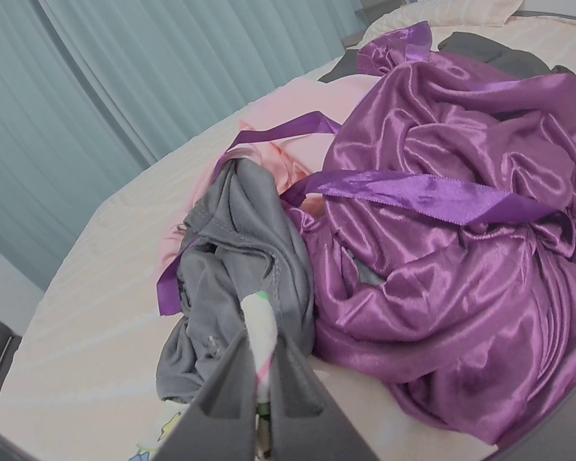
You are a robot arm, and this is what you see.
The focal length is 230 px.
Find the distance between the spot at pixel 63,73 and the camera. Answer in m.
Maybe 0.687 m.

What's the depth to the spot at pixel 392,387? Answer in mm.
About 100 mm from the camera.

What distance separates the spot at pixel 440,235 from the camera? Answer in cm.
About 9.9 cm from the camera.

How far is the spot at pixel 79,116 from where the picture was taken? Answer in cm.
It's 86.0 cm away.

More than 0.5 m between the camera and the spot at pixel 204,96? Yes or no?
Yes

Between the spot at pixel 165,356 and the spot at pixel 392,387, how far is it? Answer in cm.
My estimate is 15.3 cm.

